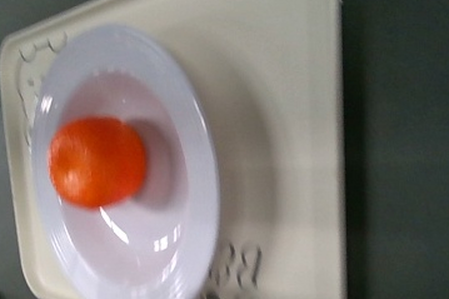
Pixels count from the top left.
Prompt: What would you say the width of the orange at pixel (95, 154) is? In millimetres, please. A rough figure will do. Leave out the unit.
Response: 70

Prompt: How much distance lies between the orange at pixel (95, 154) and the plate at pixel (134, 255), point to point? In millimetres, please. A rough figure will do. Leave out the unit.
Response: 95

Prompt: Estimate depth: the orange at pixel (95, 154). In millimetres, please. A rough figure will do. Leave out the unit.
Response: 330

Prompt: What's nearer the camera in this picture, the plate at pixel (134, 255) or the tray at pixel (245, 14)?
Response: tray

